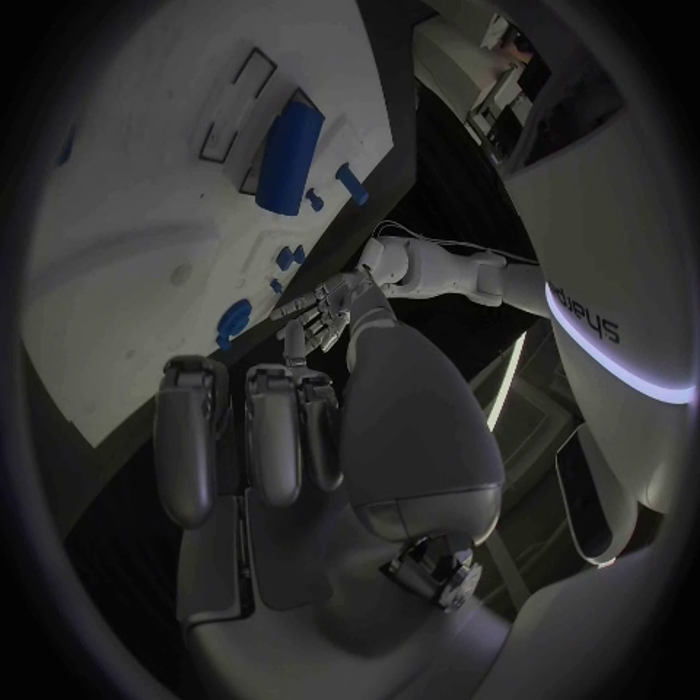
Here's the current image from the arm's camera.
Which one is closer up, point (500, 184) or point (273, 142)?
point (273, 142)
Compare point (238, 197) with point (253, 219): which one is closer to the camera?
point (238, 197)
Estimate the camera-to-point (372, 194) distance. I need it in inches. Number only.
14.2
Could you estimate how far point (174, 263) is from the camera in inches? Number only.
4.1
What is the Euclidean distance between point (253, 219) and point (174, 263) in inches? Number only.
3.3
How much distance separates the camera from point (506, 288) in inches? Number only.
15.6
